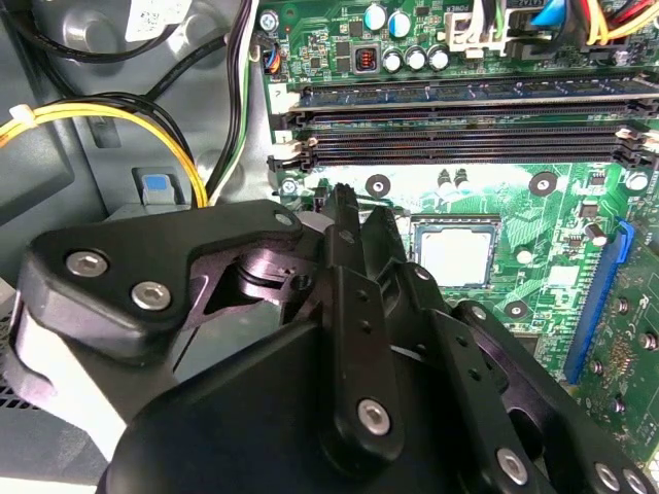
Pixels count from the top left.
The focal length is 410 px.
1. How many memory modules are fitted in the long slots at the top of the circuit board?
There is one memory module fitted.
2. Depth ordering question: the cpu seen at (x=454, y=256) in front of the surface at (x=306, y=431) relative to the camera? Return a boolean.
false
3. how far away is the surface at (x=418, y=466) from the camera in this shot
6.8 cm
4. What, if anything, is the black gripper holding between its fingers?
The gripper doesn't appear to be holding anything.
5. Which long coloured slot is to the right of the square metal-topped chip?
The blue slot.
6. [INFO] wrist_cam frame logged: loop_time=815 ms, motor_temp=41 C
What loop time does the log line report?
The log line reports a loop time of 815 ms.
